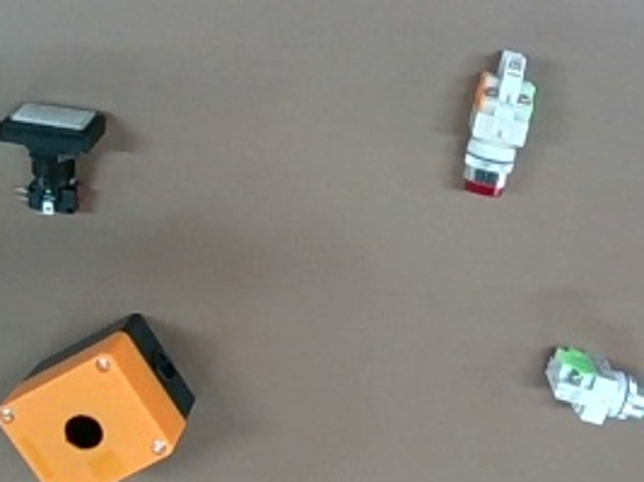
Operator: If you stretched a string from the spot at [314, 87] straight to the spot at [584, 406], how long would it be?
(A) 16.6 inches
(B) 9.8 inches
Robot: B
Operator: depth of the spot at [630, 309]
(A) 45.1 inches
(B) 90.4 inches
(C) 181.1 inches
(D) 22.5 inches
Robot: D
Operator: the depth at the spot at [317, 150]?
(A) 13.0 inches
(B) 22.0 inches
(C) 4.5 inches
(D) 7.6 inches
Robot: B
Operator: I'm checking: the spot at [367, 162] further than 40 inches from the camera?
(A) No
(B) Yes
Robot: A
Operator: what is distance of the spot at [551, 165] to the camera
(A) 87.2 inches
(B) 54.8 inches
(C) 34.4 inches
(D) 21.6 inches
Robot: D
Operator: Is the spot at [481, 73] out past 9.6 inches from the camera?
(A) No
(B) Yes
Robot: B
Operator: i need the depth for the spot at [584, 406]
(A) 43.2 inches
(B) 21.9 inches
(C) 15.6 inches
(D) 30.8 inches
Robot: B
